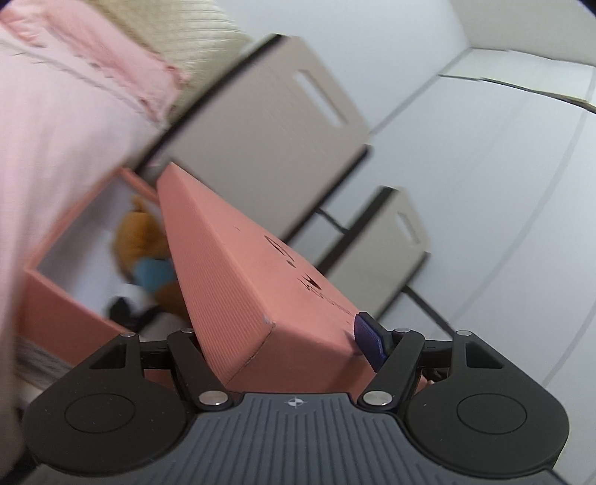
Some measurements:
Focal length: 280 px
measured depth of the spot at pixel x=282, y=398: 6.1 centimetres.
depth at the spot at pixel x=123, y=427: 4.3 centimetres.
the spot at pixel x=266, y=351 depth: 9.2 centimetres.
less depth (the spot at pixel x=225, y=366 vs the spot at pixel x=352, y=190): The spot at pixel x=225, y=366.
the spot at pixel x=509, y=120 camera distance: 90.6 centimetres.
